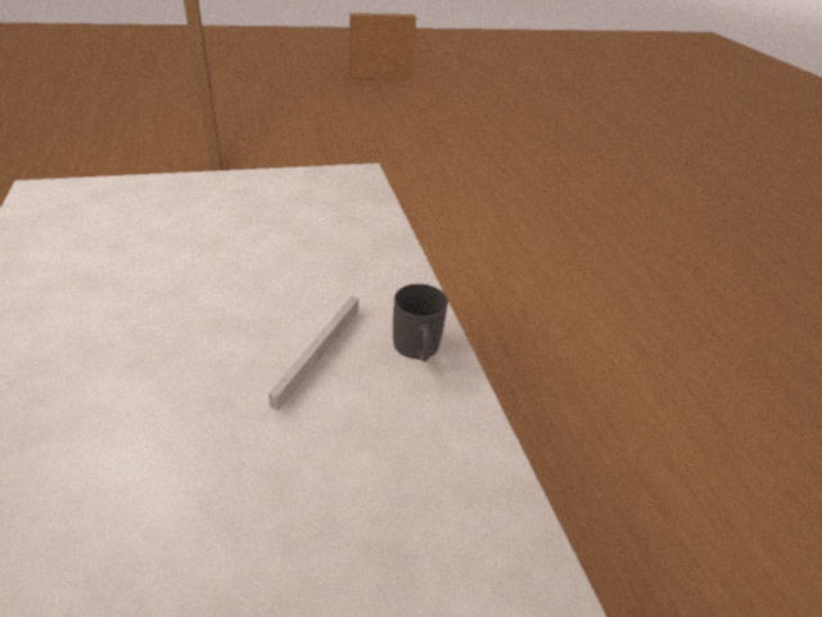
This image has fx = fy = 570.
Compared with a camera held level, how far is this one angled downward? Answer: 39 deg
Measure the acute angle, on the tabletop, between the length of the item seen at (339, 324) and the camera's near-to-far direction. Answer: 19 deg
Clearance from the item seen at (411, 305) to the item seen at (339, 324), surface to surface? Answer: 6.6 centimeters
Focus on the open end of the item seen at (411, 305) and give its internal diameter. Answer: 6.6 centimeters
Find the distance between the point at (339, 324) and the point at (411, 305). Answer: 10.2 centimeters
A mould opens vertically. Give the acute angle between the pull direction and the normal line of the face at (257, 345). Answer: 0 deg
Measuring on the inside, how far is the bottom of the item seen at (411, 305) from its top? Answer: 7.3 centimeters
